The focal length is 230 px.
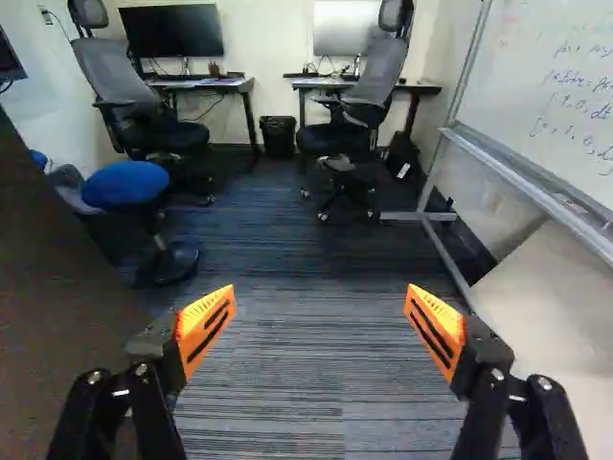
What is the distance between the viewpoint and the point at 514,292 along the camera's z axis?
93.6cm

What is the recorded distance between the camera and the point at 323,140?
4.797 ft

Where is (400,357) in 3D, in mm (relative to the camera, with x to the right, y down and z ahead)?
(363, 503, 958)

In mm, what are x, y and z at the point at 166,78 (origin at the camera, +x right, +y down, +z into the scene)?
(-1387, -1502, 2107)

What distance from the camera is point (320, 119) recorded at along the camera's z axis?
2448 mm

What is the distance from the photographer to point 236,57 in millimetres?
2145

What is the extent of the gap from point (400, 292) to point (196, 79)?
8.067 ft

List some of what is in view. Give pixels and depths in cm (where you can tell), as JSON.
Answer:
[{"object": "blue stool", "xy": [125, 183], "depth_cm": 89.9}, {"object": "office chair", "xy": [350, 115]}, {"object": "wastebasket", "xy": [279, 137], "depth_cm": 238.9}]

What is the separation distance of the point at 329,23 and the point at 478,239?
2053 mm

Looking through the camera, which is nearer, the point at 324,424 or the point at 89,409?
the point at 89,409

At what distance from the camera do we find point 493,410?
0.09 m

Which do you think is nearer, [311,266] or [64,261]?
[64,261]

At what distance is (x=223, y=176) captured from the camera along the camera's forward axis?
222.6cm

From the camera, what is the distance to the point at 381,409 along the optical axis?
2.692 ft

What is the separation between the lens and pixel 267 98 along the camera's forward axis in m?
2.35

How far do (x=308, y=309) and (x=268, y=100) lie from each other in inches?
87.39

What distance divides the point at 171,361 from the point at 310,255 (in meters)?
1.31

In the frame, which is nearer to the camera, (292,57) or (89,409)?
(89,409)
